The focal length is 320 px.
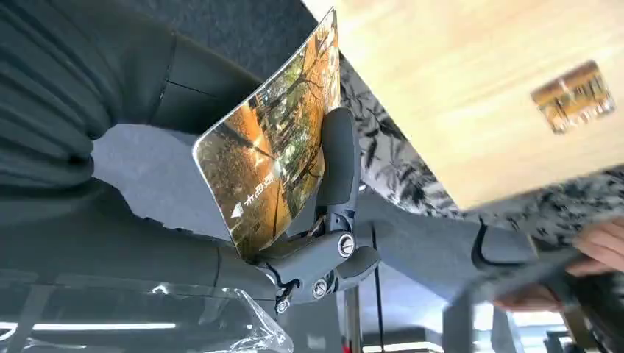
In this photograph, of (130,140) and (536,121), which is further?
(130,140)

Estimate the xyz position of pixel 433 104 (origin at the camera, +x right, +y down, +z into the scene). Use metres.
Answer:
(0.119, -0.073, 0.312)

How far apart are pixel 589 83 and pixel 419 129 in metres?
0.152

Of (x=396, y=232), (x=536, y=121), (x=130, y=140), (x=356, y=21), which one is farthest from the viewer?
(x=396, y=232)

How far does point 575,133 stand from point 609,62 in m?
0.087

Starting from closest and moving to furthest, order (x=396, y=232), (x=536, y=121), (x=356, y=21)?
1. (x=356, y=21)
2. (x=536, y=121)
3. (x=396, y=232)

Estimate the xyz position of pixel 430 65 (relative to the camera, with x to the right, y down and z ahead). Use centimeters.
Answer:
(10.3, -9.9, 27.8)

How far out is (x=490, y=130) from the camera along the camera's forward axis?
0.336 m

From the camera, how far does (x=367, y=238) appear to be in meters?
2.107

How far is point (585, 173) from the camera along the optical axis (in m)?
0.388

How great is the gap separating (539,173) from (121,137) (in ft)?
5.122

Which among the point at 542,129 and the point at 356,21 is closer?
the point at 356,21

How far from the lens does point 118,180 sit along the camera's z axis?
5.541 ft

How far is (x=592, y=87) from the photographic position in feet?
0.953

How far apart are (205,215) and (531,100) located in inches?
73.65

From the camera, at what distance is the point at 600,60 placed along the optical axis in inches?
10.60

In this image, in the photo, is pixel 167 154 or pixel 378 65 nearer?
pixel 378 65

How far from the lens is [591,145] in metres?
0.350

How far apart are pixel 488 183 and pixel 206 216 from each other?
1.785m

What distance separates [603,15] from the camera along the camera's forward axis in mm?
240

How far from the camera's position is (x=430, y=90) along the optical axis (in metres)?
0.298

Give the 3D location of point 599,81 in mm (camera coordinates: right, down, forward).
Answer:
(260, -88, 286)

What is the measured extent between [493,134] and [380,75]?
15.1cm
